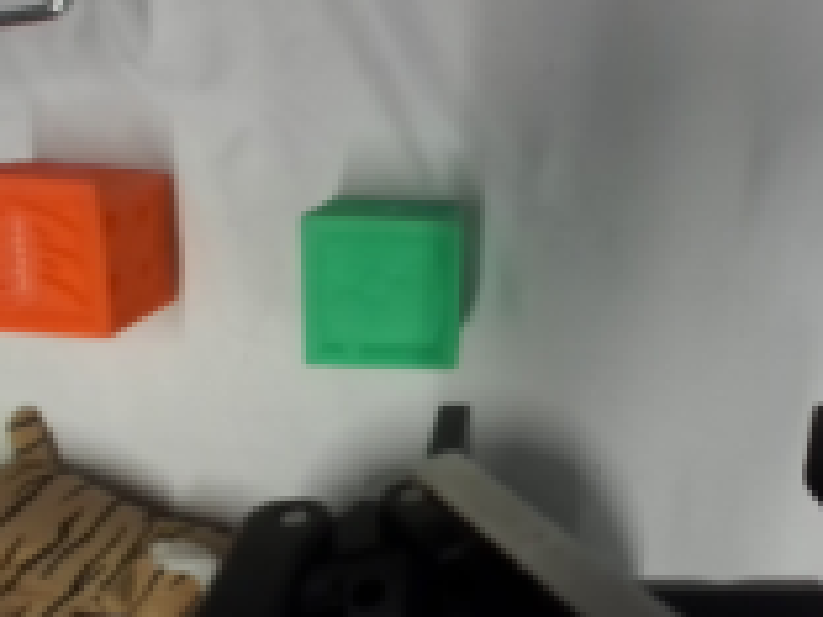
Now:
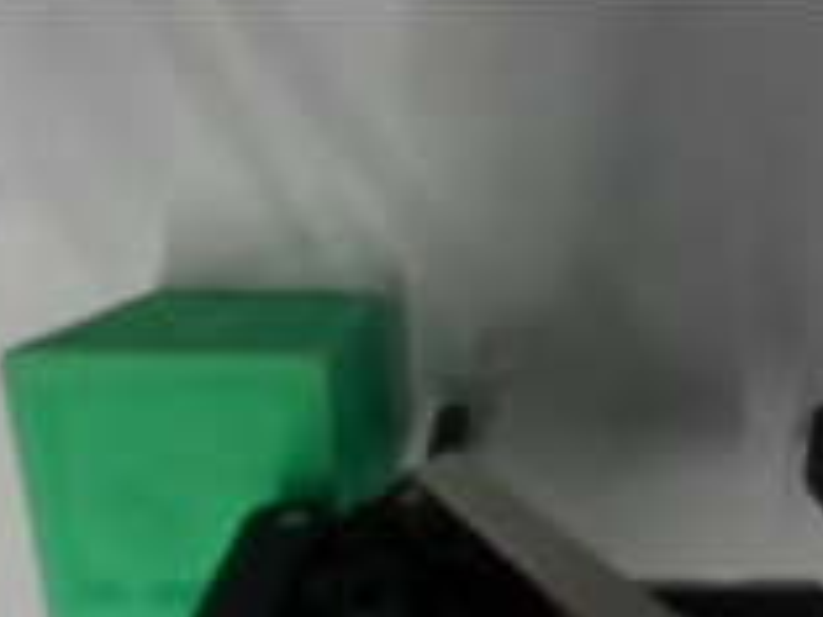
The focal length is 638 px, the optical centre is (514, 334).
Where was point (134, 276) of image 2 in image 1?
[320, 189]
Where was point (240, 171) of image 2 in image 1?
[389, 129]
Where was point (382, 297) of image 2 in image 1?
[466, 208]
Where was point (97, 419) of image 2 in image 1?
[344, 252]
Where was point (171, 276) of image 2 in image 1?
[342, 190]
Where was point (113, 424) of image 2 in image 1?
[351, 255]
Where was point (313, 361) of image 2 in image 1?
[454, 227]
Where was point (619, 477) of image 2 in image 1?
[601, 324]
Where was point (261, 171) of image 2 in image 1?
[401, 129]
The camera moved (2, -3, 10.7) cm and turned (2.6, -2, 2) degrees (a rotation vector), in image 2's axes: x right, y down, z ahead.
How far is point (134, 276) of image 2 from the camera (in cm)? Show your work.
Same point in image 1: (320, 189)
Lens distortion: small
Without the rotation = (320, 189) rotated by (-2.6, 2, -2) degrees = (341, 227)
Parallax in x = 341 - 134 = 207 px
Pixels from centre = 341 - 514 = -173 px
Depth = (focal length × move right - pixels from centre × move ahead) / parallax = (638 × 2 - (-173) × 10.7) / 207 = (1276 - (-1851.1)) / 207 = 3127.1 / 207 = 15.1 cm
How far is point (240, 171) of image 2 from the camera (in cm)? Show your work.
Same point in image 1: (389, 129)
Lens distortion: small
Without the rotation = (389, 129) rotated by (-2.6, 2, -2) degrees = (407, 166)
Parallax in x = 407 - 240 = 167 px
Pixels from centre = 407 - 514 = -107 px
Depth = (focal length × move right - pixels from centre × move ahead) / parallax = (638 × 2 - (-107) × 10.7) / 167 = (1276 - (-1144.9)) / 167 = 2420.9 / 167 = 14.5 cm
